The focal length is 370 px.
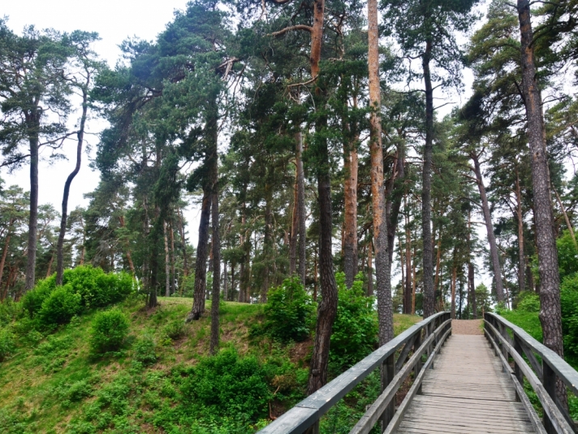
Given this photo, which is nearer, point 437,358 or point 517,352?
point 517,352

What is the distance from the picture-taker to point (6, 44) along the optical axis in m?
19.6

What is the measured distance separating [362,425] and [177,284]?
135 ft

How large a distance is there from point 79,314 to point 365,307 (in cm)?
1396

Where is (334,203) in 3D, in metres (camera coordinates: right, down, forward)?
(2.23, -0.65, 17.95)

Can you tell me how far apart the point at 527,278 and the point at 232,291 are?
26757 millimetres

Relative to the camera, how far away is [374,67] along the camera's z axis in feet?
32.5

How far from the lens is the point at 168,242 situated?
1223 inches

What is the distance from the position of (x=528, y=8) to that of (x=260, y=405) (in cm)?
1248

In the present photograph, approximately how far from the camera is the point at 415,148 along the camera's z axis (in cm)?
1860

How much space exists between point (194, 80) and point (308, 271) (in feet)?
91.4

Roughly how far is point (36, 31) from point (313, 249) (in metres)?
22.4

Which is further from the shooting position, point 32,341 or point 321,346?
point 32,341

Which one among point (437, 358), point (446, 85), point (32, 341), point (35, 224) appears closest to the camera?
point (437, 358)

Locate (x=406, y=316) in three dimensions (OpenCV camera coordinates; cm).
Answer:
(577, 488, 1807)

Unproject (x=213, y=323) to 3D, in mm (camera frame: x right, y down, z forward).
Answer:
(-2551, 3608, 12692)

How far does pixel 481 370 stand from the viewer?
7.03 meters

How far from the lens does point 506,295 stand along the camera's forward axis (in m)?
36.0

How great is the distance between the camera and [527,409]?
13.7 feet

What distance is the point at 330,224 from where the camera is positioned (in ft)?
31.2

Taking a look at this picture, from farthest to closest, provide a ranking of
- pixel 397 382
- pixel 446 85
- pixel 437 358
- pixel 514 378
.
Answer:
pixel 446 85 > pixel 437 358 > pixel 514 378 > pixel 397 382

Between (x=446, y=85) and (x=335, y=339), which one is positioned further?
(x=446, y=85)

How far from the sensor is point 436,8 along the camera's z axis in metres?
11.6
